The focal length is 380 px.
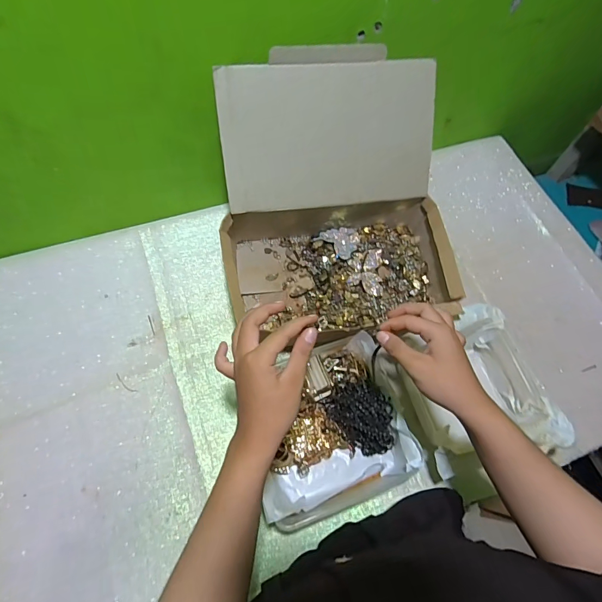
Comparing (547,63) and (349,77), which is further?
(547,63)

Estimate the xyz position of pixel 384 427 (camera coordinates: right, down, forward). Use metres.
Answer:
(0.112, 0.170, 0.505)

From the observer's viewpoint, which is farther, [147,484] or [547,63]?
[547,63]

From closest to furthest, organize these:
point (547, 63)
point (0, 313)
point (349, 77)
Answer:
1. point (349, 77)
2. point (0, 313)
3. point (547, 63)

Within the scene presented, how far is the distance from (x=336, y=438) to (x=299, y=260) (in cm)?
29.4

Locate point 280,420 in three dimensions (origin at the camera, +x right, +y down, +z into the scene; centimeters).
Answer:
(-1.8, 10.5, 33.0)

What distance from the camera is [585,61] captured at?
693 mm

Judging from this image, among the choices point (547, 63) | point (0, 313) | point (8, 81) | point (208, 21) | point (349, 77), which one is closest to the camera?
point (8, 81)

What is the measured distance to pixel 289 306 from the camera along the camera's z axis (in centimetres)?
60.9

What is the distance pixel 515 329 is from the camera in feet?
2.152

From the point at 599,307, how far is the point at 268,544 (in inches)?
25.33

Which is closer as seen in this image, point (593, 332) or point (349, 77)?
point (349, 77)

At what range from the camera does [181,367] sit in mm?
571

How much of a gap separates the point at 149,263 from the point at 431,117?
1.639ft

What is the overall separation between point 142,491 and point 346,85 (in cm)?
61.9

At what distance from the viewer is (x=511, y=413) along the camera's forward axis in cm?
53.9

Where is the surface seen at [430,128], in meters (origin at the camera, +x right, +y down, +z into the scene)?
(0.189, -0.252, 0.549)

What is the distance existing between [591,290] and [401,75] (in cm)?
48.6

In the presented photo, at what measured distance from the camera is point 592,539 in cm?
31.1

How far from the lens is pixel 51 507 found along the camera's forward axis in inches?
18.92

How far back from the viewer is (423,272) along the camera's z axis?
62.0cm

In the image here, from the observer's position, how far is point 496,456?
34.7 cm
